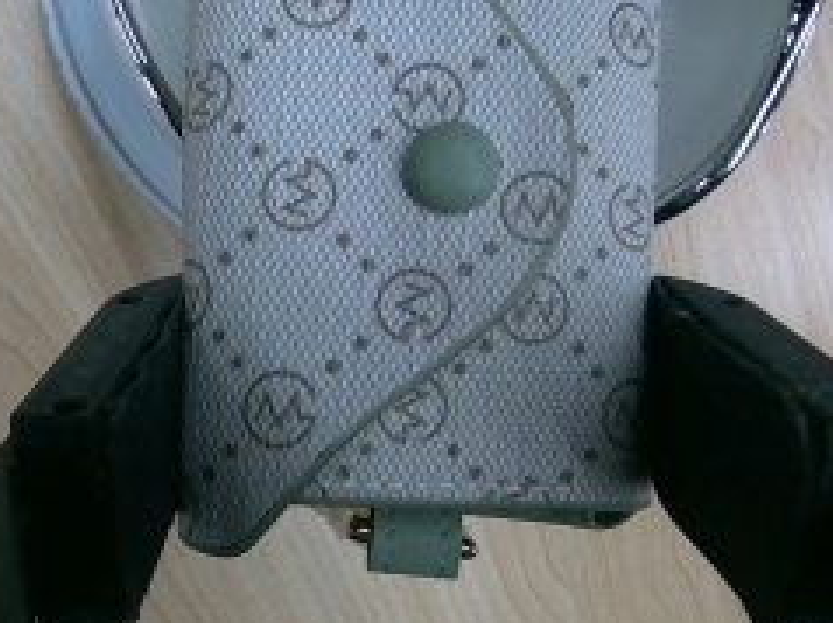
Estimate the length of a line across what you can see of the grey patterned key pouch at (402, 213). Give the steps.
Real size ~ 5.3 cm
Edge pixels: (187, 209), (649, 219)
Apparent size = sqrt((649 - 187)**2 + (219 - 209)**2) = 462 px
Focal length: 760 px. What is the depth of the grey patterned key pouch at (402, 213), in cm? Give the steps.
Depth = focal length * real size / apparent size = 760 * 5.3 / 462 = 8.7 cm
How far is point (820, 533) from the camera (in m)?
0.066
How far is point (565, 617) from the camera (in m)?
0.276
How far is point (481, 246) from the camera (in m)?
0.086
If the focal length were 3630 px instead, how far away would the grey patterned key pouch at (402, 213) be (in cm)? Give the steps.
Depth = focal length * real size / apparent size = 3630 * 5.3 / 462 = 41.6 cm
